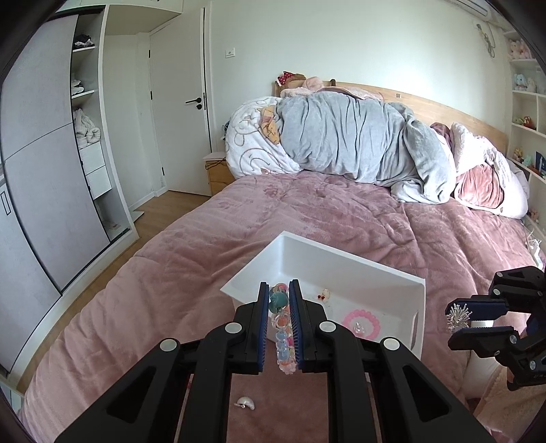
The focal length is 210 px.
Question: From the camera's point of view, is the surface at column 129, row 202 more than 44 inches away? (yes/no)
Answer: Yes.

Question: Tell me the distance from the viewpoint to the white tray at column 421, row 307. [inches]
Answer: 10.0 inches.

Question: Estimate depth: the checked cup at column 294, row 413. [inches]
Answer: No checked cup in view, so I can't say.

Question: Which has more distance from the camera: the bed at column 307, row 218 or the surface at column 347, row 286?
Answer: The bed at column 307, row 218.

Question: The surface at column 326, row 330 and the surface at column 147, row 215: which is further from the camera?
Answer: The surface at column 147, row 215.

